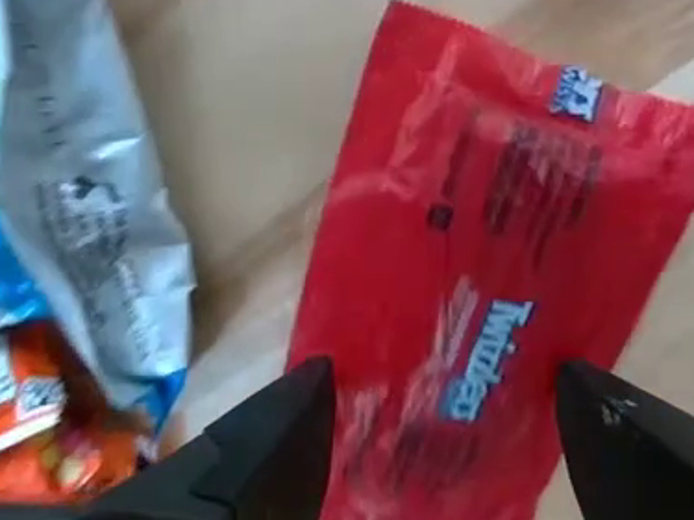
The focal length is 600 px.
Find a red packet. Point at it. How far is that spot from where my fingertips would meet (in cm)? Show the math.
Where the fingertips would meet: at (453, 389), depth ≈ 11.0 cm
Red packet: at (515, 300), depth ≈ 10.2 cm
Ahead = object depth - fingertip depth = 10.2 - 11.0 = -0.8 cm
Right of the fingertips ≈ 1.0 cm
Down from the fingertips ≈ -1.6 cm
Distance = sqrt(ahead^2 + right^2 + down^2) = sqrt((-0.8)^2 + 1.0^2 + (-1.6)^2) = 2.0 cm
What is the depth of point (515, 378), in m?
0.11
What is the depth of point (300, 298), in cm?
11.3
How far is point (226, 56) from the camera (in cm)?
9.7
